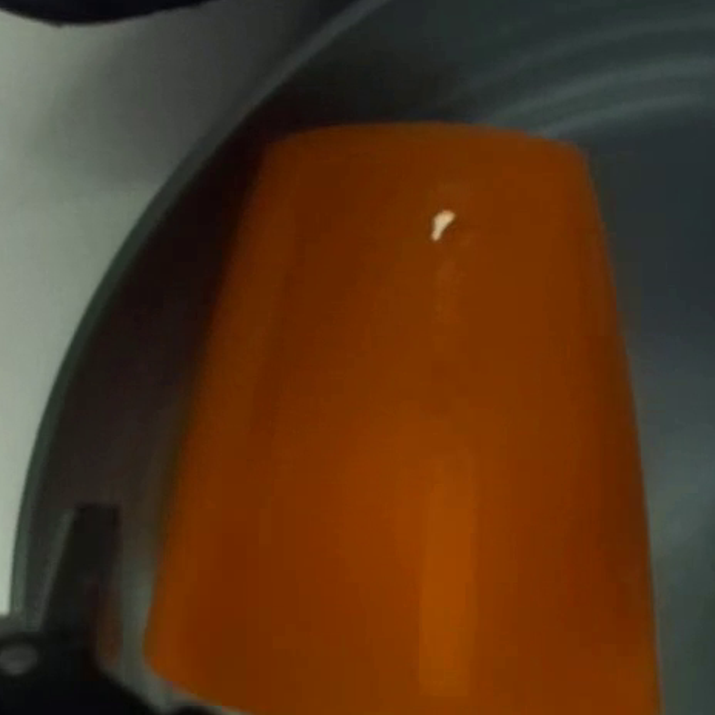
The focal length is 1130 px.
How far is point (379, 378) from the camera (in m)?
0.147
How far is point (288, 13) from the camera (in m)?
0.197
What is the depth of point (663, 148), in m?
0.197
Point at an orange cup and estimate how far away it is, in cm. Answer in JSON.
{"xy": [399, 603], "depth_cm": 14.2}
